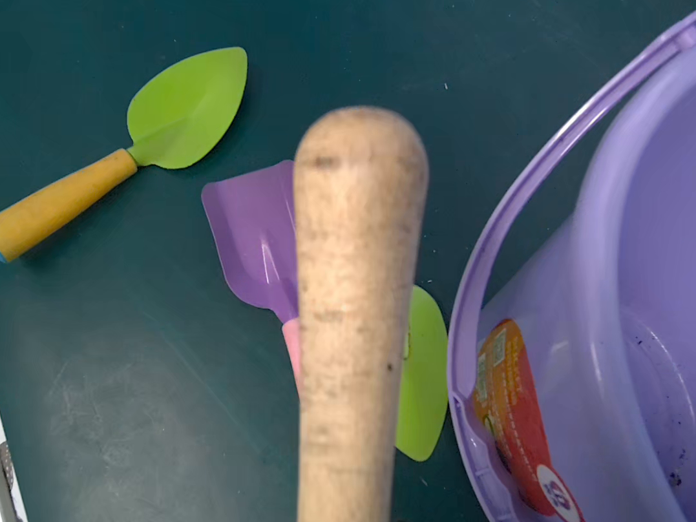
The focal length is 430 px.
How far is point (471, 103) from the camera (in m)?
0.341
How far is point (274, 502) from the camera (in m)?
0.258
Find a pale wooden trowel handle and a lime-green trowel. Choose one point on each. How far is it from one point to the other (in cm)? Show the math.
Pale wooden trowel handle: at (358, 181), depth: about 6.0 cm
Lime-green trowel: at (182, 108), depth: about 32.5 cm
Gap across the image: about 16.2 cm
Depth gap = 32.5 - 6.0 = 26.5 cm
Distance = sqrt(gap across the image^2 + depth gap^2) = sqrt(16.2^2 + 26.5^2) = 31.1 cm
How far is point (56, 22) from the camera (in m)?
0.347
